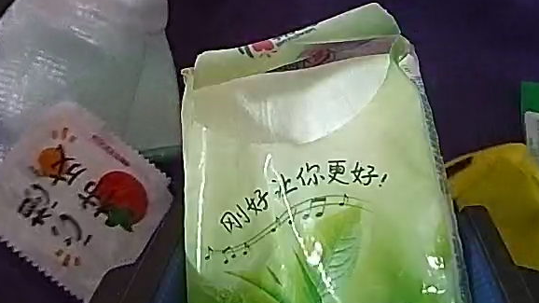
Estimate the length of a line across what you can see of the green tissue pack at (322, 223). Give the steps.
Real span: about 5.0 cm
Edges: (184, 249), (449, 201)
Span in pixels = sqrt((449 - 184)^2 + (249 - 201)^2) = 269 px
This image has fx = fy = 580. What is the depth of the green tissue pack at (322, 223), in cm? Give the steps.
Distance = focal length * real span / span in pixels = 580 * 5.0 / 269 = 10.8 cm
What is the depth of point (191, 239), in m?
0.10
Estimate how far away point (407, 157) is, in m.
0.11
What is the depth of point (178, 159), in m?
0.23
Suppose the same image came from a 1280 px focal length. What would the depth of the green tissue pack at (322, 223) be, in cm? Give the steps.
Distance = focal length * real span / span in pixels = 1280 * 5.0 / 269 = 23.8 cm
